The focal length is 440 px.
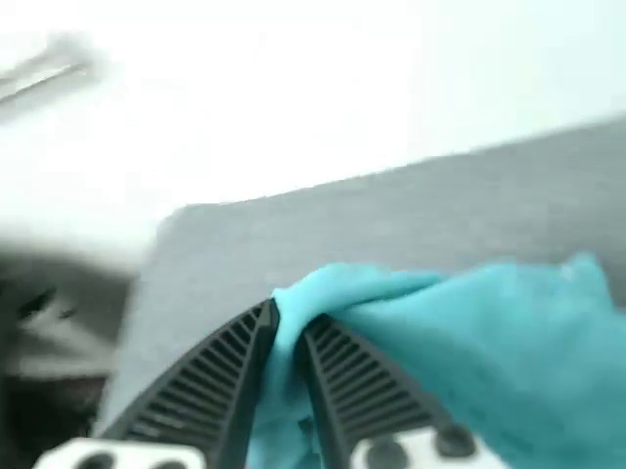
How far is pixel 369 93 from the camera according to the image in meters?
0.429

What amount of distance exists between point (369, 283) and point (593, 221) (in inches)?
12.91

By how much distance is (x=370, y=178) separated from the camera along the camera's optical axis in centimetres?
50.4

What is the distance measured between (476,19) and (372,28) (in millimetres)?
86

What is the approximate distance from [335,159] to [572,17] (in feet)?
0.826

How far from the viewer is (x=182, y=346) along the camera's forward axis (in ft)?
1.628

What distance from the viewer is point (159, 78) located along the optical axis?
0.448 m

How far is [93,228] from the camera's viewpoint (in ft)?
2.310

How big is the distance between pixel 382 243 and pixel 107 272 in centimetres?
59.6

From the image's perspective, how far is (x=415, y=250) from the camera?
0.432 meters

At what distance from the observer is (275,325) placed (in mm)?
121

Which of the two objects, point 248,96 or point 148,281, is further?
point 148,281

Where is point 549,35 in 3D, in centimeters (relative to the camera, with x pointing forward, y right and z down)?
(37.0, 19.8, -16.7)

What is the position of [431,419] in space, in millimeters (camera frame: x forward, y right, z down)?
(83, 23, 35)

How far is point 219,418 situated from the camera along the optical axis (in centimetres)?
8.6

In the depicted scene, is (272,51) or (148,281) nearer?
(272,51)

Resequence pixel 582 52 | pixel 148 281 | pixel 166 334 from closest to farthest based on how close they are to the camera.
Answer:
pixel 582 52
pixel 166 334
pixel 148 281

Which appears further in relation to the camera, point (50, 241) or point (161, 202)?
point (50, 241)

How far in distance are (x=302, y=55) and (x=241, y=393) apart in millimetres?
373

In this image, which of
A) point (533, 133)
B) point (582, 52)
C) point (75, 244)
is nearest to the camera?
point (582, 52)

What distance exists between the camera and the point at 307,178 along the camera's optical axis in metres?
0.531

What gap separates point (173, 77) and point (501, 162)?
33.9cm

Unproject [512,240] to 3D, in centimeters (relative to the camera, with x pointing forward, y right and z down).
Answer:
(39.5, 17.9, 0.5)
